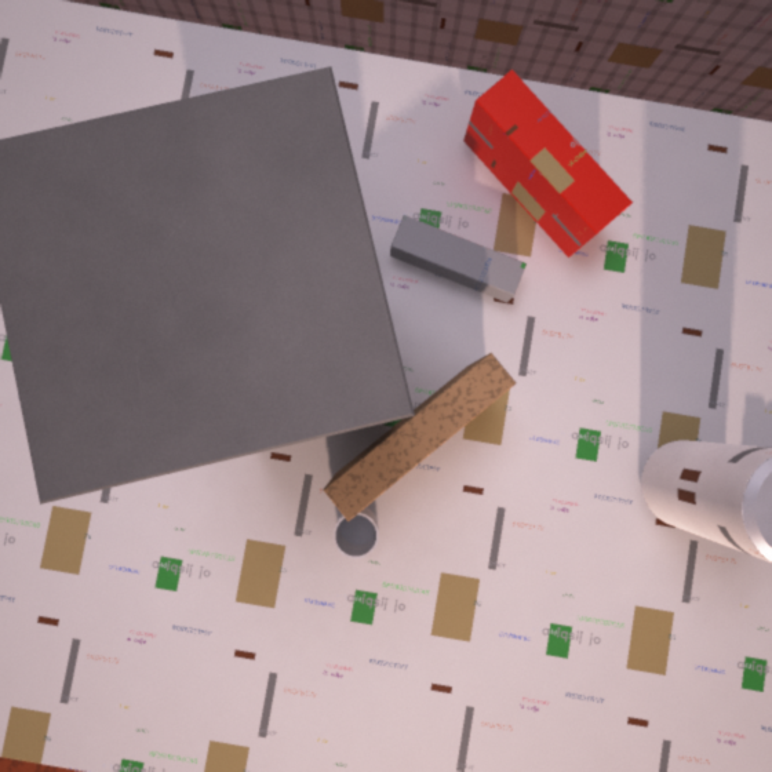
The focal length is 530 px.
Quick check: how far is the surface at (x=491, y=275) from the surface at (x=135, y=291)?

0.287 m

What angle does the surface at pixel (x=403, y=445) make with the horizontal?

0°

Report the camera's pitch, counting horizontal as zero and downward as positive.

87°

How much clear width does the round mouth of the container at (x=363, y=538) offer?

0.029 m

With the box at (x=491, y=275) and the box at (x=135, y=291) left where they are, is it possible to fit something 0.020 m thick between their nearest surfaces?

yes

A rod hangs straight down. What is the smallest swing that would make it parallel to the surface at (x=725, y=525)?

0°

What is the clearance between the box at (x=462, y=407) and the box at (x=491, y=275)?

0.058 m

